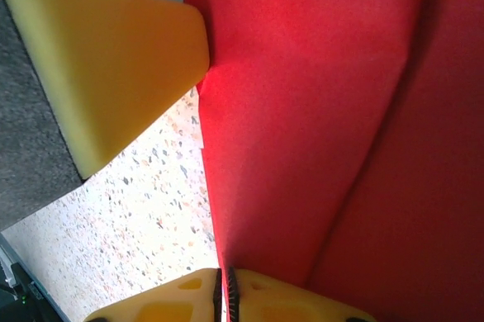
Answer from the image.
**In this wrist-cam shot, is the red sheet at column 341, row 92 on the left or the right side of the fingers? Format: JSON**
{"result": "right"}

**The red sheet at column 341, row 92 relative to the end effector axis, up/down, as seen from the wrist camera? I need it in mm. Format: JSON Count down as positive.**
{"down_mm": -59}

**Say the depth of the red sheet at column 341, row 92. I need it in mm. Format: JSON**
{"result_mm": 56}

